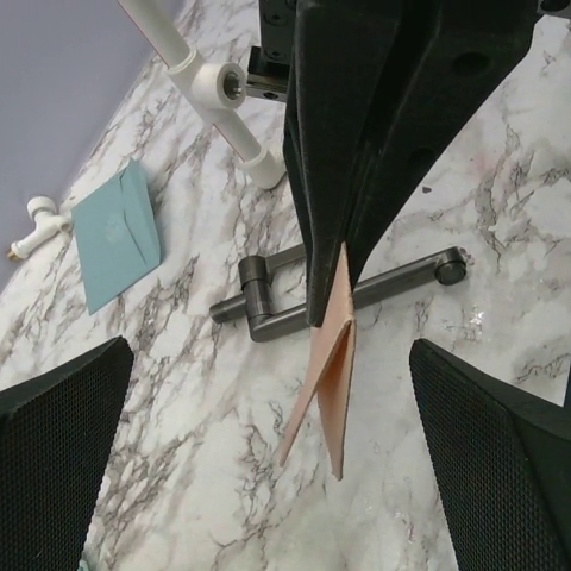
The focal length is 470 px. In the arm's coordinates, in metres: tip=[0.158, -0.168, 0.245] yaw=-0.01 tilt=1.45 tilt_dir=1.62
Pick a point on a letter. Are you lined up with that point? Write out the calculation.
Letter: pixel (330, 381)
Spot straight below the gripper: (311, 384)
Gap right in the picture ~ 0.010 m
Gap up in the picture ~ -0.003 m
Picture right, in the arm's axes = (cos(yaw), sin(yaw)) = (cos(-0.01), sin(-0.01)) = (1.000, -0.010)
Picture up, in the arm's axes = (-sin(yaw), cos(yaw)) = (0.010, 1.000)
Move = gap right * picture right + gap up * picture up = 0.010 * (1.000, -0.010) + (-0.003) * (0.010, 1.000) = (0.010, -0.003) m
Target = tip + move = (0.158, -0.168) + (0.010, -0.003) = (0.168, -0.171) m
Distance to move = sqrt(0.010**2 + (-0.003)**2) = 0.010 m
Lined up (within 0.02 m)? 0.010 < 0.02, so yes
